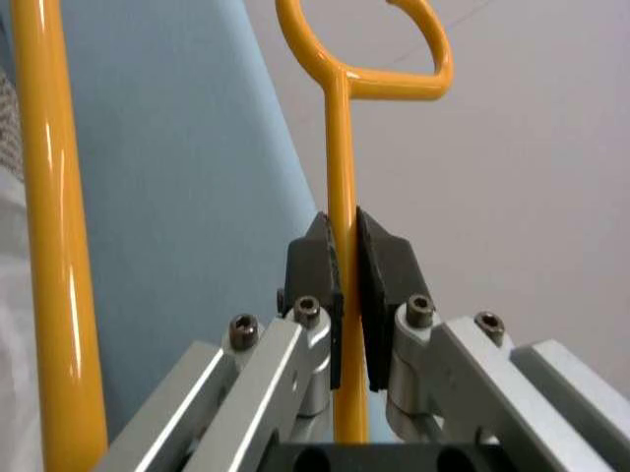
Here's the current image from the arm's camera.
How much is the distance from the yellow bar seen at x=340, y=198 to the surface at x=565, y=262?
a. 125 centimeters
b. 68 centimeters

b

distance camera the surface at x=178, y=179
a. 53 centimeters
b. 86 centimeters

a

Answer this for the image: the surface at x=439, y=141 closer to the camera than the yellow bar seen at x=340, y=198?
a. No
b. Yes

a

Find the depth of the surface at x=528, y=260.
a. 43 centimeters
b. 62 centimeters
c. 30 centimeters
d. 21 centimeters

b

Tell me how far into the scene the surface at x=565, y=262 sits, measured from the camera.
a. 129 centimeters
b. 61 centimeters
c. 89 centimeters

b

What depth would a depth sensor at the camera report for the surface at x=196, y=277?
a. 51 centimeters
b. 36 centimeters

a

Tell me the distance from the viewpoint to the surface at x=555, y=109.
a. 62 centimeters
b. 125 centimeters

a

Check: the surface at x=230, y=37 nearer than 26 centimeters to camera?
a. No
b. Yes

a

